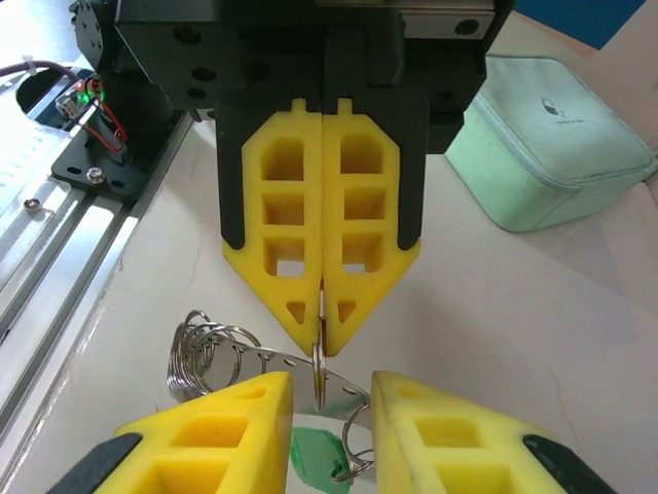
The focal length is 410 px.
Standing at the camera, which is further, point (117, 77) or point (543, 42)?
point (543, 42)

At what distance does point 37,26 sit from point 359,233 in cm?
49.6

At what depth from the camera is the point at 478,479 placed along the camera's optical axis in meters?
0.060

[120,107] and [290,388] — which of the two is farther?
[120,107]

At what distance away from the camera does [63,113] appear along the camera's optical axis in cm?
36.6

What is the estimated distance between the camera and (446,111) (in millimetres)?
139

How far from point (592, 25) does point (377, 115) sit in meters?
0.639

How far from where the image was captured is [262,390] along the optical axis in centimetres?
8.1

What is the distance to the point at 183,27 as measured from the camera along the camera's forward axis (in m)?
0.100

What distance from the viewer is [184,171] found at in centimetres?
37.6

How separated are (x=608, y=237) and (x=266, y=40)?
0.608m

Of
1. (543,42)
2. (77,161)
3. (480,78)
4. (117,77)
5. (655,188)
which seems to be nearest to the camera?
(480,78)

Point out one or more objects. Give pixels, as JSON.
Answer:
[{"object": "green-headed key", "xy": [321, 458]}]

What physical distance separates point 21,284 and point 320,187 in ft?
0.913

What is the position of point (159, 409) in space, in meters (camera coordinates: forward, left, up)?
(0.264, 0.110, -0.106)

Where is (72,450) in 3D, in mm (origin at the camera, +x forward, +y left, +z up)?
(237, 151, -120)

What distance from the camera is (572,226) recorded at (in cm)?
53.8

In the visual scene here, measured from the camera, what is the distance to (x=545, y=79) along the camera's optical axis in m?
0.553
